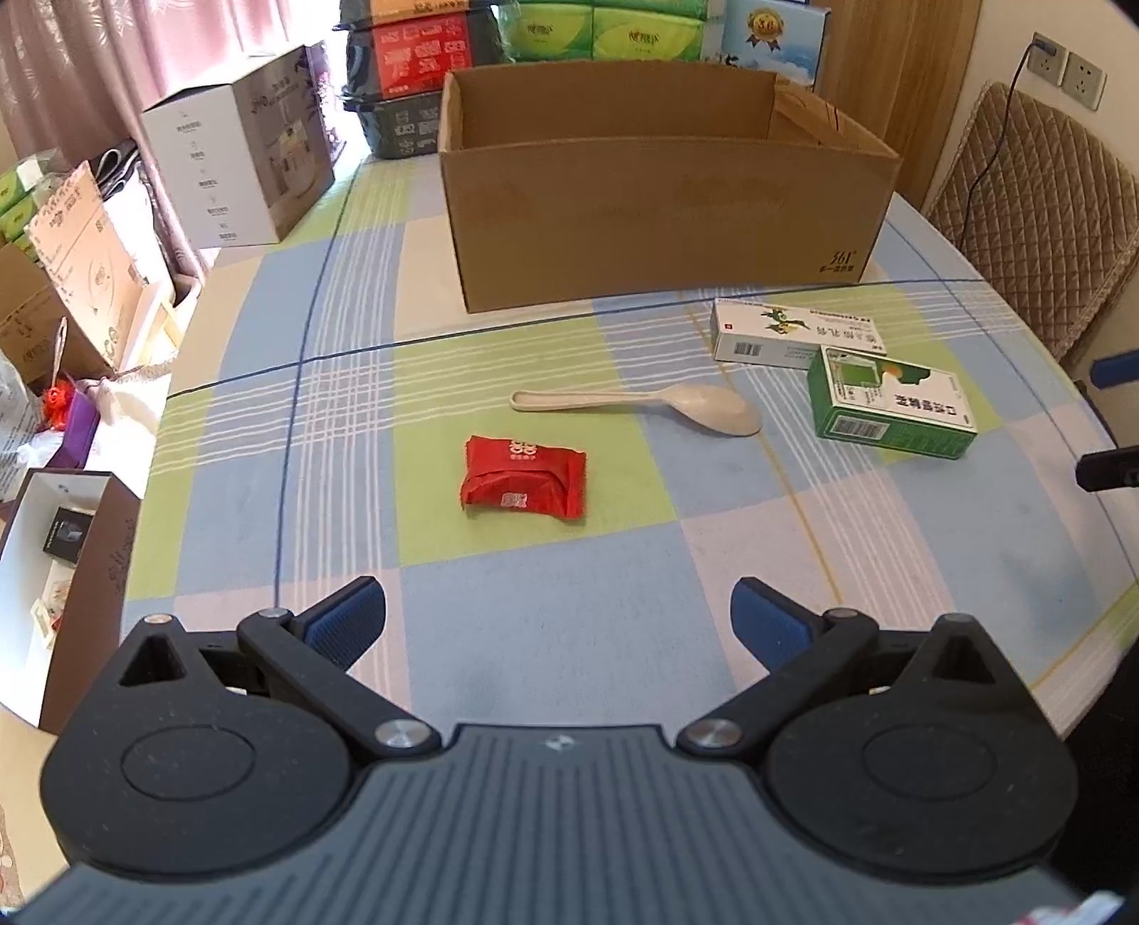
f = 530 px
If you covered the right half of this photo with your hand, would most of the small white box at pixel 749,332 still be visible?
No.

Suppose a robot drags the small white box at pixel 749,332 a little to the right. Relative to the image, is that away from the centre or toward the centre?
Away from the centre.

